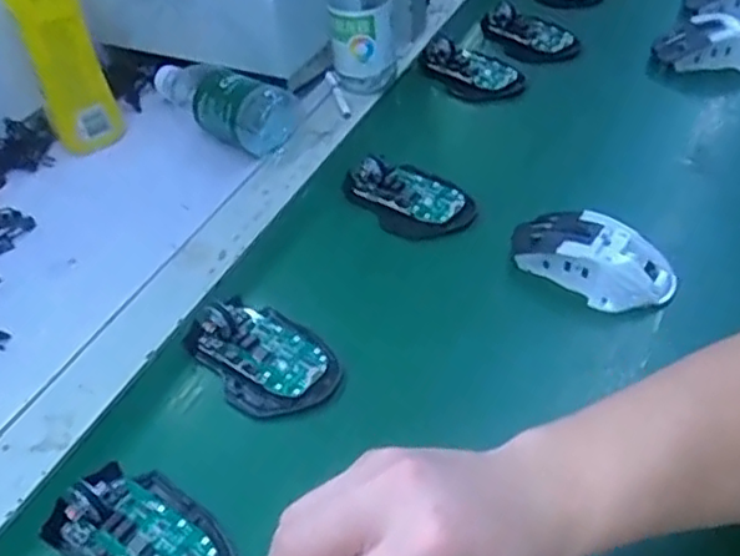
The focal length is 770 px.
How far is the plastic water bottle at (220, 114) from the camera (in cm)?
73.1
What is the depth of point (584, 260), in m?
0.538
